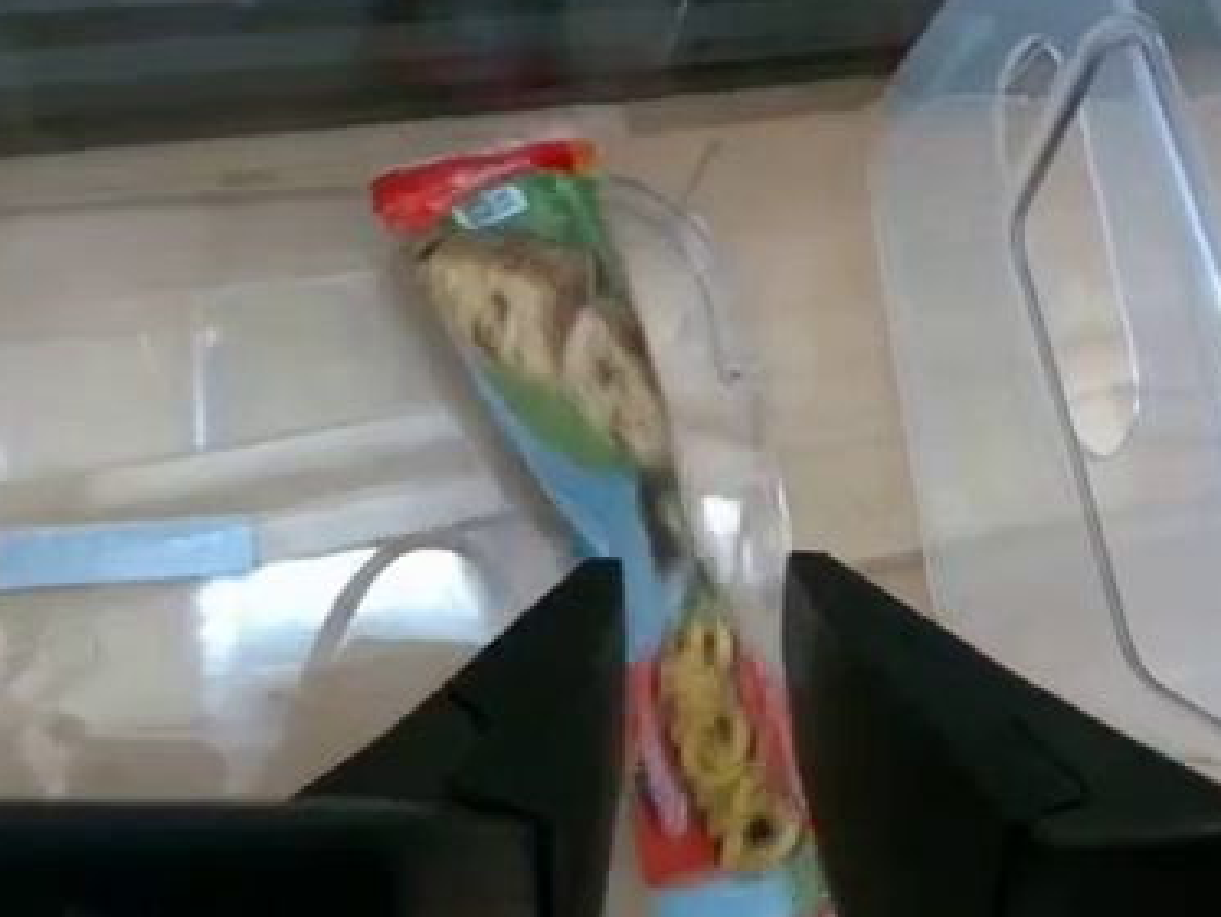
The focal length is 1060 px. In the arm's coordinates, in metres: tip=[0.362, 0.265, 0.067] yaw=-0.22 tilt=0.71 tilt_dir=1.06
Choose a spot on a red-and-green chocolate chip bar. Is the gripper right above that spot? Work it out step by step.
Red-and-green chocolate chip bar: pixel (610, 447)
Where the gripper would land: (581, 671)
Offset right in the picture ≈ -0.001 m
Offset up in the picture ≈ 0.029 m
Picture right, in the arm's axes = (cos(yaw), sin(yaw)) = (cos(-0.22), sin(-0.22)) = (0.976, -0.218)
Picture up, in the arm's axes = (-sin(yaw), cos(yaw)) = (0.218, 0.976)
Move = offset right · picture right + offset up · picture up = -0.001 · (0.976, -0.218) + 0.029 · (0.218, 0.976) = (0.005, 0.029) m
Goal = tip + move = (0.362, 0.265) + (0.005, 0.029) = (0.367, 0.294) m
Distance to move = √(0.005² + 0.029²) = 0.029 m
Lined up (within 0.02 m)? 0.029 ≥ 0.02, so no
